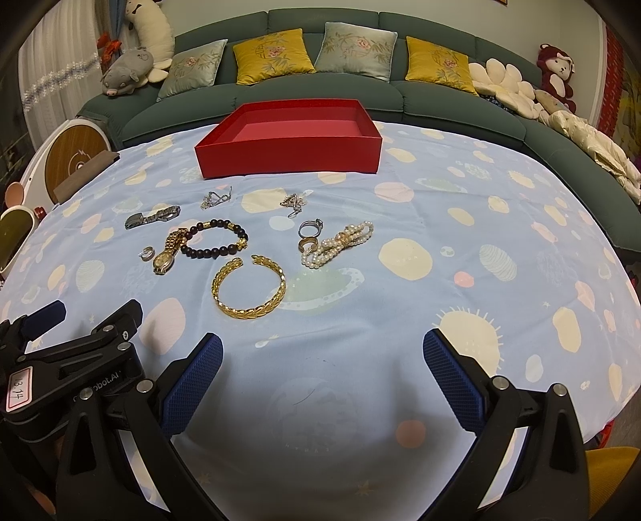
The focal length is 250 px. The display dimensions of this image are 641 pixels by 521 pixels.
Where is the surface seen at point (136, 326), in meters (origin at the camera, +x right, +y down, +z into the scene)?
(-0.119, 0.043, 0.122)

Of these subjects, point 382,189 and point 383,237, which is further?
point 382,189

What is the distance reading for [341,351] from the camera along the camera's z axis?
15.3 cm

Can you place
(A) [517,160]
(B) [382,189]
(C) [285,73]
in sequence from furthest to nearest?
1. (C) [285,73]
2. (A) [517,160]
3. (B) [382,189]

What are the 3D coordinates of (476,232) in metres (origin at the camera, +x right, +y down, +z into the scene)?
(0.170, -0.030, 0.230)

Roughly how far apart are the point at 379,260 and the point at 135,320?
0.628ft

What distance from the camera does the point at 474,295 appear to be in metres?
0.177

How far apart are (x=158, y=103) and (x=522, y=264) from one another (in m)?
1.567

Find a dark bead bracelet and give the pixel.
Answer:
(214, 239)

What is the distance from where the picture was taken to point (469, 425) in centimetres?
5.9

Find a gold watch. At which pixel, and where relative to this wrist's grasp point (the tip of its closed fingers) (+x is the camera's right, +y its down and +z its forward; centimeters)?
(169,251), offset (-15.0, -4.5, 8.1)

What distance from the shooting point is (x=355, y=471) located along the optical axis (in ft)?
0.328

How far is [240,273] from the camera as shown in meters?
0.196

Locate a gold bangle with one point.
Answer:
(249,287)

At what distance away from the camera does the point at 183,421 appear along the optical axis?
65 mm

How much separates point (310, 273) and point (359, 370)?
3.37 inches

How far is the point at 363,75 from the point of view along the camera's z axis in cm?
102.0

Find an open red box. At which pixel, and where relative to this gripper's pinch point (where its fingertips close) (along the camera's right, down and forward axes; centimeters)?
(289, 138), offset (-4.0, -18.6, 14.8)

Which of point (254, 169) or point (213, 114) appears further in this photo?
point (213, 114)

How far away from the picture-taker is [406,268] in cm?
19.8

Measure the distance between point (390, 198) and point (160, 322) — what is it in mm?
258

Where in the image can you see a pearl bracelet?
(339,243)
